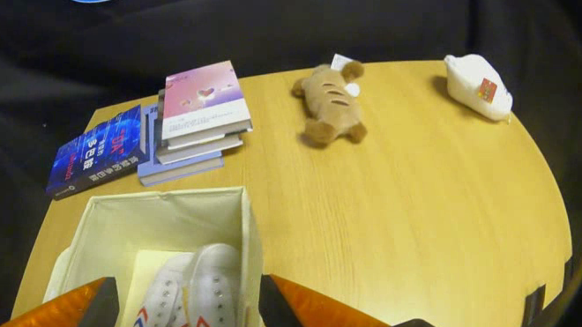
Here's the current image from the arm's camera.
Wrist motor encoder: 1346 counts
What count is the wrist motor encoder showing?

The wrist motor encoder reads 1346 counts.

Which is at less depth: the brown plush toy near (332, 100) or point (425, 266)?

point (425, 266)

How far is it from point (171, 100) over to the dark blue book near (98, 152)? A rough figure will do. Spell it out.

twenty centimetres

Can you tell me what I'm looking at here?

A light wooden table with a curved edge holds a pale box of white shoes, several books, a brown plush toy and a soft white item with a red tag, against a black cloth background.

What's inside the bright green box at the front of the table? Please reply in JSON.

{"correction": "the box is cream or off-white, not bright green", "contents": "white shoes with red and blue markings"}

which is deeper point (171, 100) or point (399, 13)

point (399, 13)

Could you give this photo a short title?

Shoes, Books and Plush Toys

